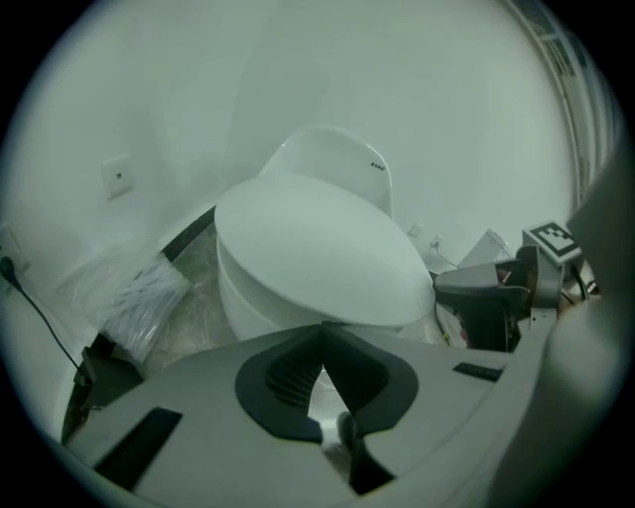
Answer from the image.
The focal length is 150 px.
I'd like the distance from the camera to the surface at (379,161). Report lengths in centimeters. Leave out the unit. 41.0
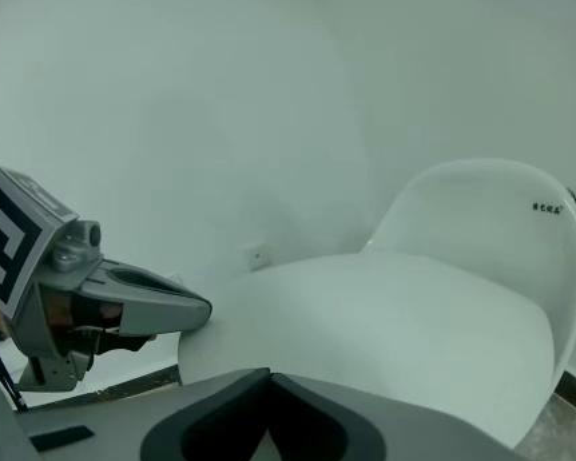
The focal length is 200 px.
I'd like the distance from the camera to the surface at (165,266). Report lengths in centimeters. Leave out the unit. 59.5
